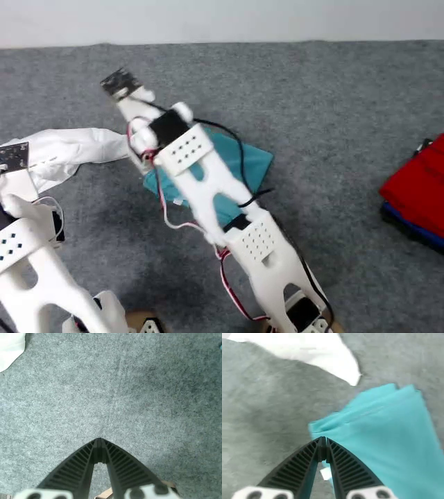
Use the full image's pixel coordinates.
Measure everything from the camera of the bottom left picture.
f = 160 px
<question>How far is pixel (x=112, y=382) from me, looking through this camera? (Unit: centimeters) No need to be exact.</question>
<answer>Around 20 cm.</answer>
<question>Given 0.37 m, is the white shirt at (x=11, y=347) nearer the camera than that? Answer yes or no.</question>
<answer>yes</answer>
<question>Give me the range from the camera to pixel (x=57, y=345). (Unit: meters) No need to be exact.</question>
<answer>Around 0.19 m.</answer>
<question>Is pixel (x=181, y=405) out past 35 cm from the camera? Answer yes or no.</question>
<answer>no</answer>
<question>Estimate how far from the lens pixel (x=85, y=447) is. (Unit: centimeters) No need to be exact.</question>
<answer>That's 11 cm.</answer>
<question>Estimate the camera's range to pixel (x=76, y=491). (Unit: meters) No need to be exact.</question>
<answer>About 0.08 m from the camera.</answer>
